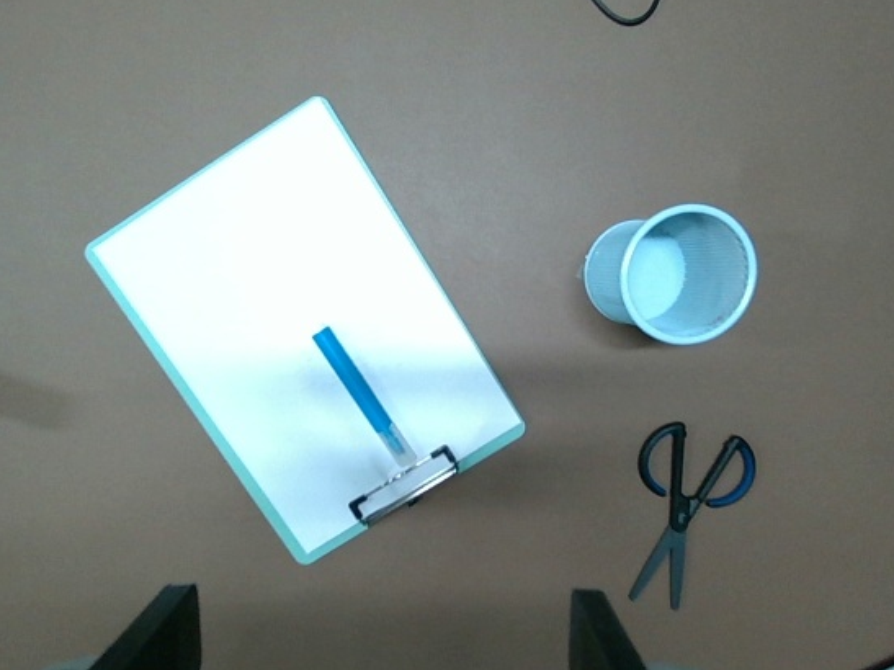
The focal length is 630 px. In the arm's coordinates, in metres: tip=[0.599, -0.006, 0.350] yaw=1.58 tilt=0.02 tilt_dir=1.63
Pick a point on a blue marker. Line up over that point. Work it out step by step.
Blue marker: pixel (324, 339)
Spot straight below the gripper: (407, 400)
Offset right in the image ≈ -0.063 m
Offset up in the image ≈ 0.051 m
Image right, in the arm's axes = (cos(yaw), sin(yaw)) = (cos(1.58), sin(1.58)) = (-0.009, 1.000)
Image up, in the arm's axes = (-sin(yaw), cos(yaw)) = (-1.000, -0.009)
Move = offset right × image right + offset up × image up = -0.063 × (-0.009, 1.000) + 0.051 × (-1.000, -0.009) = (-0.050, -0.063) m
Goal = tip + move = (0.599, -0.006) + (-0.050, -0.063) = (0.549, -0.069) m
Distance to move = √((-0.050)² + (-0.063)²) = 0.080 m
Already lined up (within 0.02 m)? 0.080 ≥ 0.02, so no
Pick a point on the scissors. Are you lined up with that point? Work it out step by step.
Scissors: pixel (683, 504)
Spot straight below the gripper: (407, 400)
Offset right in the image ≈ 0.230 m
Offset up in the image ≈ -0.092 m
Image right, in the arm's axes = (cos(yaw), sin(yaw)) = (cos(1.58), sin(1.58)) = (-0.009, 1.000)
Image up, in the arm's axes = (-sin(yaw), cos(yaw)) = (-1.000, -0.009)
Move = offset right × image right + offset up × image up = 0.230 × (-0.009, 1.000) + (-0.092) × (-1.000, -0.009) = (0.090, 0.231) m
Goal = tip + move = (0.599, -0.006) + (0.090, 0.231) = (0.689, 0.225) m
Distance to move = √(0.090² + 0.231²) = 0.248 m
Lined up (within 0.02 m)? 0.248 ≥ 0.02, so no
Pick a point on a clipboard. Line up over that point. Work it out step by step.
Clipboard: pixel (281, 242)
Spot straight below the gripper: (407, 400)
Offset right in the image ≈ -0.095 m
Offset up in the image ≈ 0.126 m
Image right, in the arm's axes = (cos(yaw), sin(yaw)) = (cos(1.58), sin(1.58)) = (-0.009, 1.000)
Image up, in the arm's axes = (-sin(yaw), cos(yaw)) = (-1.000, -0.009)
Move = offset right × image right + offset up × image up = -0.095 × (-0.009, 1.000) + 0.126 × (-1.000, -0.009) = (-0.125, -0.096) m
Goal = tip + move = (0.599, -0.006) + (-0.125, -0.096) = (0.474, -0.102) m
Distance to move = √((-0.125)² + (-0.096)²) = 0.158 m
Already lined up (within 0.02 m)? 0.158 ≥ 0.02, so no
